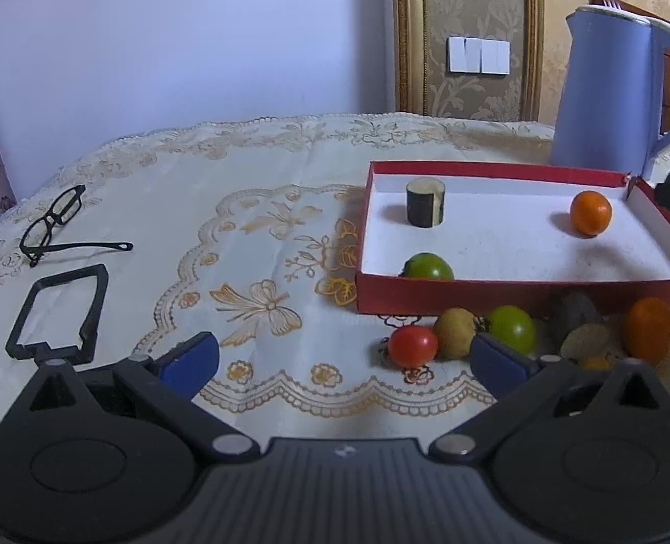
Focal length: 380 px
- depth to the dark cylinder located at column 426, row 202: 31.6 cm
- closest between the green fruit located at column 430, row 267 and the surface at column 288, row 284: The green fruit located at column 430, row 267
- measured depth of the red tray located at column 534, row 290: 21.8 cm
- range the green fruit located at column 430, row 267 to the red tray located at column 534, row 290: 7.1 cm
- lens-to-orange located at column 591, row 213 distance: 28.9 cm
